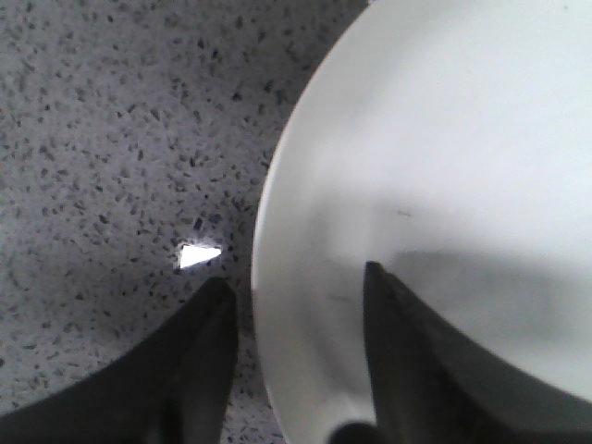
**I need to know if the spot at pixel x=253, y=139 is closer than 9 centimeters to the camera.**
no

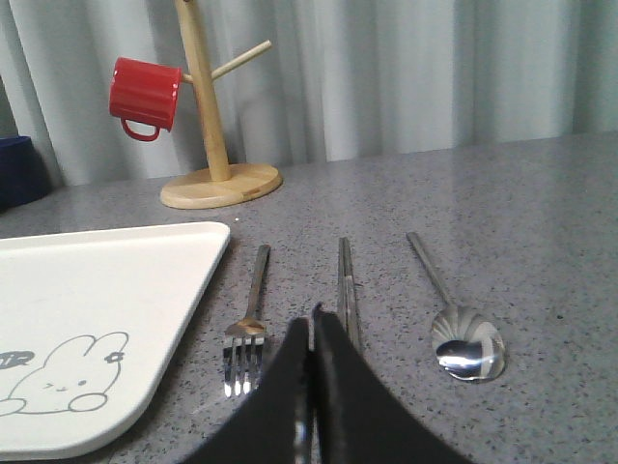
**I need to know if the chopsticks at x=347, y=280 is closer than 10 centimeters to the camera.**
no

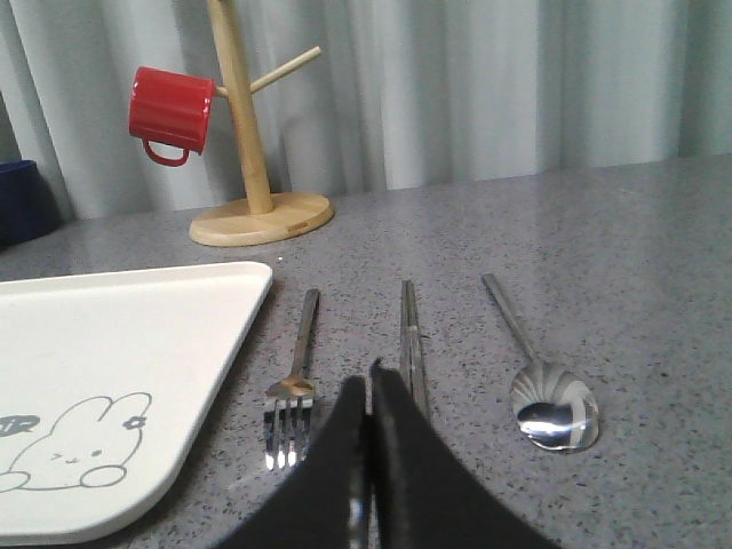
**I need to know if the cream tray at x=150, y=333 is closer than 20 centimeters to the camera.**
no

